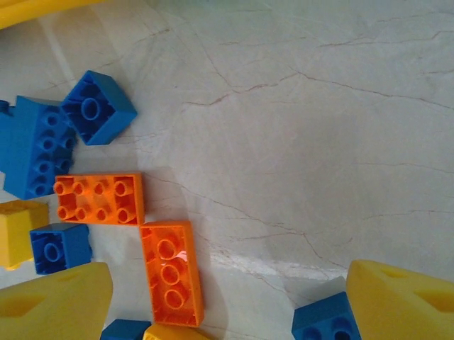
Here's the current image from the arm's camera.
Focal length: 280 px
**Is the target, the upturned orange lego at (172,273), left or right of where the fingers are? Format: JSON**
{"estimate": "left"}

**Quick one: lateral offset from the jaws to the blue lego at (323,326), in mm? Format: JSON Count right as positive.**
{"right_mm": 47}

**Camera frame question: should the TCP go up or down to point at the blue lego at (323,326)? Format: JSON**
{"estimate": "down"}

